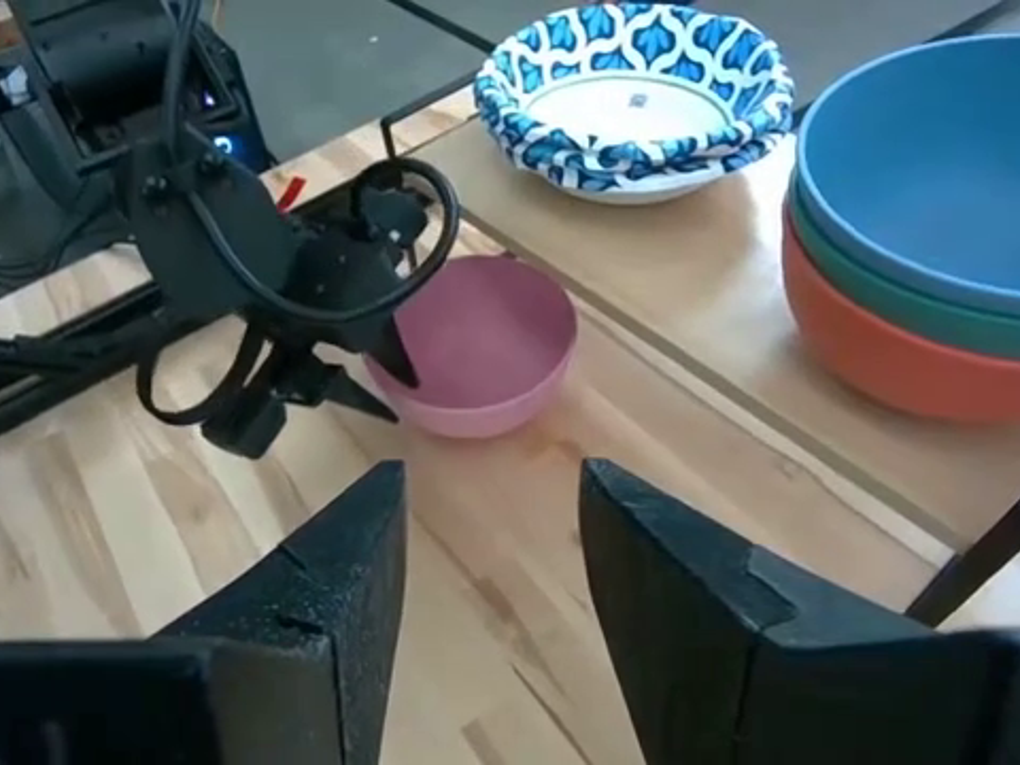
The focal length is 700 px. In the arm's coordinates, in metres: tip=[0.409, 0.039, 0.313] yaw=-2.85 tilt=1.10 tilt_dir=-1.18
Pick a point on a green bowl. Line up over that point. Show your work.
Green bowl: at (987, 332)
Going straight down, the gripper lands: below the image
Offset right in the image ≈ 0.155 m
Offset up in the image ≈ 0.106 m
Image right, in the arm's axes = (cos(yaw), sin(yaw)) = (cos(-2.85), sin(-2.85)) = (-0.958, -0.287)
Image up, in the arm's axes = (-sin(yaw), cos(yaw)) = (0.287, -0.958)
Move = offset right × image right + offset up × image up = 0.155 × (-0.958, -0.287) + 0.106 × (0.287, -0.958) = (-0.118, -0.146) m
Target = tip + move = (0.409, 0.039) + (-0.118, -0.146) = (0.291, -0.107) m
Distance to move = √((-0.118)² + (-0.146)²) = 0.188 m
Already lined up (within 0.02 m)? 0.188 ≥ 0.02, so no
